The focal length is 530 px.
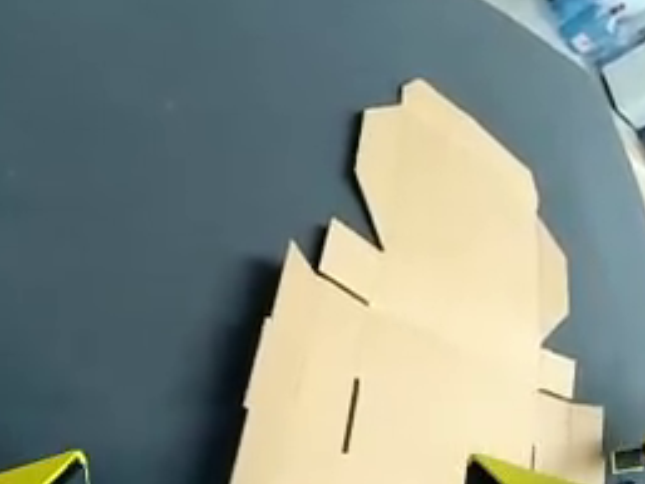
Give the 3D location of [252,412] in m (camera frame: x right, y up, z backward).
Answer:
(-0.034, -0.083, -0.248)

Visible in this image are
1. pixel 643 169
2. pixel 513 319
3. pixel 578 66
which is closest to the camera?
pixel 513 319

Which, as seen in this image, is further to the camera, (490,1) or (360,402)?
(490,1)

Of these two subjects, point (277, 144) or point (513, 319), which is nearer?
point (277, 144)

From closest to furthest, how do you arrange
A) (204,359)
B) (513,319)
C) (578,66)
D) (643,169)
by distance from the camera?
(204,359)
(513,319)
(578,66)
(643,169)

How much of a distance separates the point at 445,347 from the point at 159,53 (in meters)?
0.262

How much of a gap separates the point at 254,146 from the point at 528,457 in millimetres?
305

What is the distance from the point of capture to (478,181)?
1.448 feet

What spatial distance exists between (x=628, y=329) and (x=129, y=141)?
0.586 meters

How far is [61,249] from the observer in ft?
0.727

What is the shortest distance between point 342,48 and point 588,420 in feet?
1.299

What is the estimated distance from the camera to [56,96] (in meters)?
0.243

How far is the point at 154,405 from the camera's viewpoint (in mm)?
223

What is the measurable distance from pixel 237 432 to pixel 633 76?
4.044 metres

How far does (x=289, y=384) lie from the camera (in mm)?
267

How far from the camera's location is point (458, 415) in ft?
1.095

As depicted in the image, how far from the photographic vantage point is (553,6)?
334.6 cm

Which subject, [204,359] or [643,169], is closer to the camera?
[204,359]

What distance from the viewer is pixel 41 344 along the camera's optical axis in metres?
0.202

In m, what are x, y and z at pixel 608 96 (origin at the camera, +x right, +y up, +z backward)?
(2.144, 1.105, -3.452)

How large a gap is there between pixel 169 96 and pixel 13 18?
4.09 inches

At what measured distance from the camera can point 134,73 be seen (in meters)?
0.277

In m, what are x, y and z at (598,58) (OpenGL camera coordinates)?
(2.072, 1.382, -3.415)
